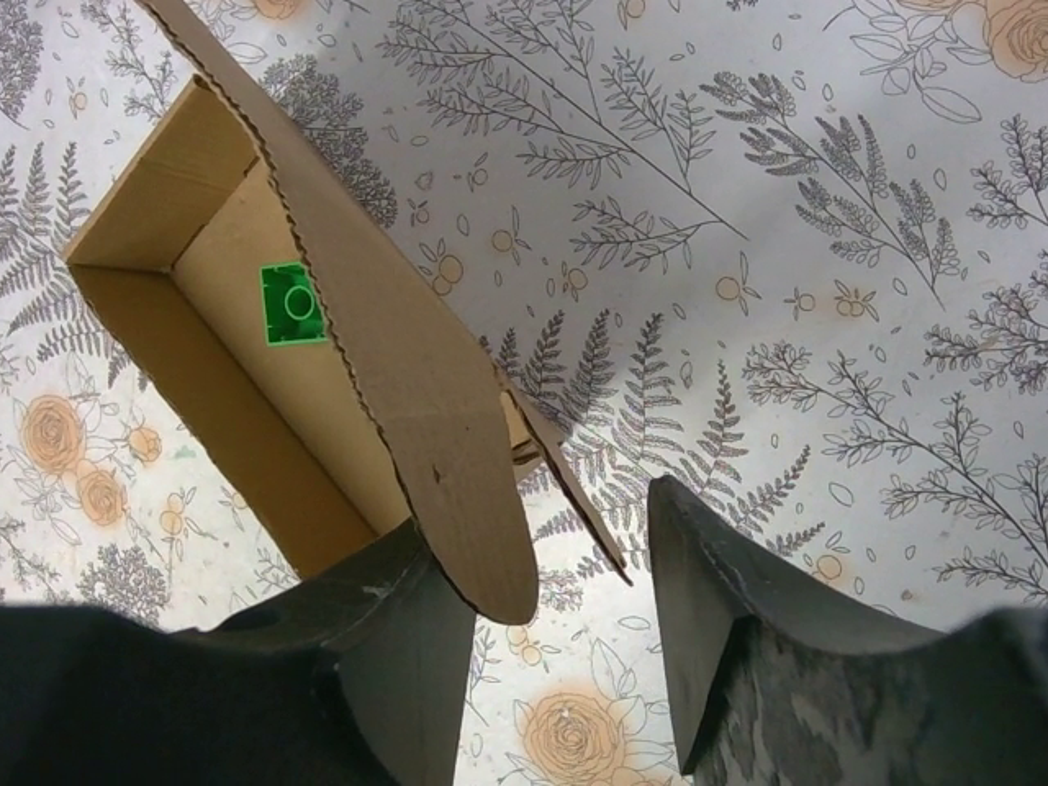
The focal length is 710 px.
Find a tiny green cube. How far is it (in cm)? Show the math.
Pixel: (295, 326)
Endpoints: (287, 262), (297, 343)
Span in the image = sqrt((297 - 287)^2 + (343 - 262)^2) = 82 px
Physical span: about 3.2 cm
Depth = focal length * physical span / span in the image = 710 * 3.2 / 82 = 27.7 cm
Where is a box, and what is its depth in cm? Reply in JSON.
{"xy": [334, 438], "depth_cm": 29.6}
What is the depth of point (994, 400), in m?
0.235
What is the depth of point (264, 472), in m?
0.273
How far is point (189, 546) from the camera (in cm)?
33.0
